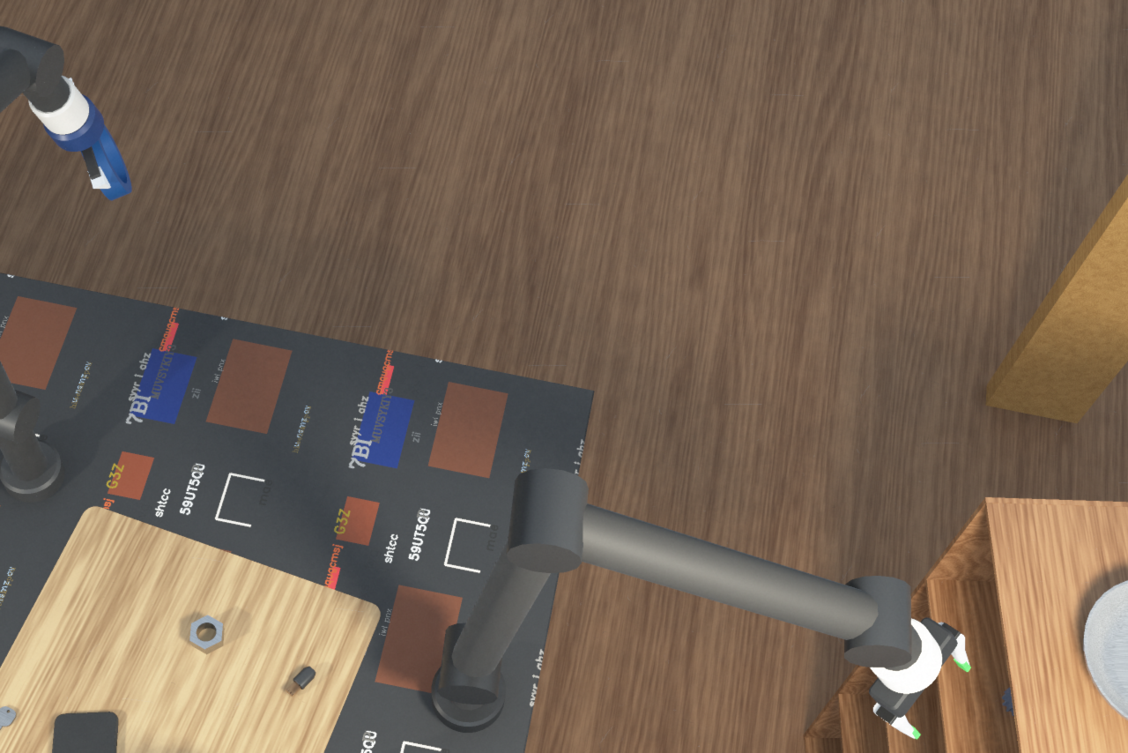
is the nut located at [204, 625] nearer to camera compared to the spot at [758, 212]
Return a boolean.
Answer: true
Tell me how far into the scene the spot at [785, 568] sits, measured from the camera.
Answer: 5.2 feet
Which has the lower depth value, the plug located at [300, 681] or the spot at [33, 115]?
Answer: the plug located at [300, 681]
